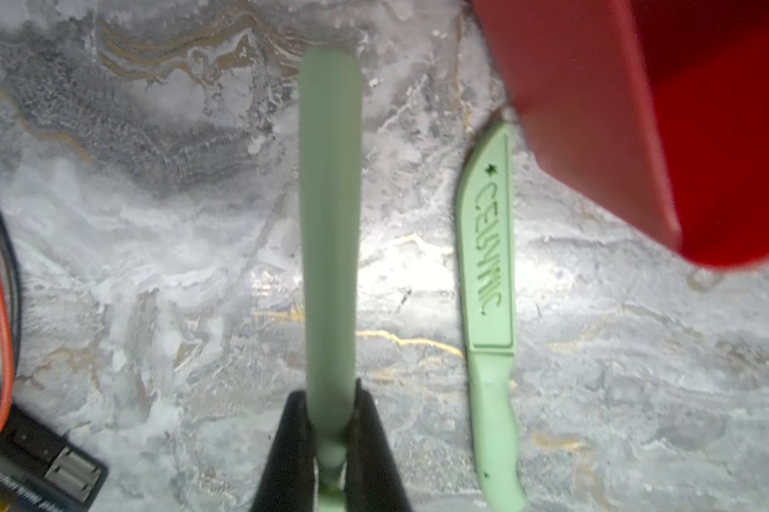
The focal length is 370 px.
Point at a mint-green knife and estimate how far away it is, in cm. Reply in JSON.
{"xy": [483, 203], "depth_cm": 13.3}
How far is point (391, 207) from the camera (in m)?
0.139
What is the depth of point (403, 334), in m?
0.157
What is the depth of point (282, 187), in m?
0.137
